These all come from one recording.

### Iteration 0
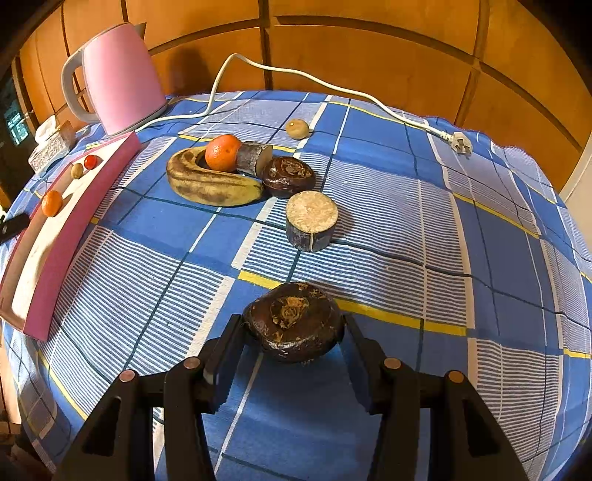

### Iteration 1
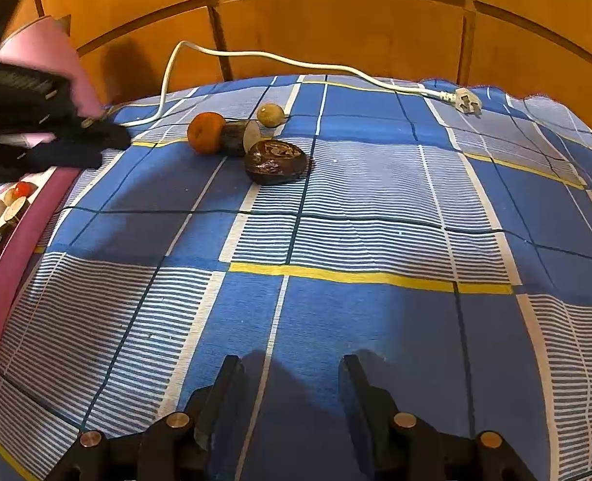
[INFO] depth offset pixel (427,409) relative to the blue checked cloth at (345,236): -3.0 in
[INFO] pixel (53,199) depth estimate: 8.9 in
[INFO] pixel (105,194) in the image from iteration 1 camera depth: 9.2 in
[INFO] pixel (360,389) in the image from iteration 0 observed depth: 2.9 in
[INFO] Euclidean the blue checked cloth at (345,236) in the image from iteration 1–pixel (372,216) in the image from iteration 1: 1.0 in
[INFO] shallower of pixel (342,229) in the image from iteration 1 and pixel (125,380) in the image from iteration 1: Pixel (125,380) in the image from iteration 1
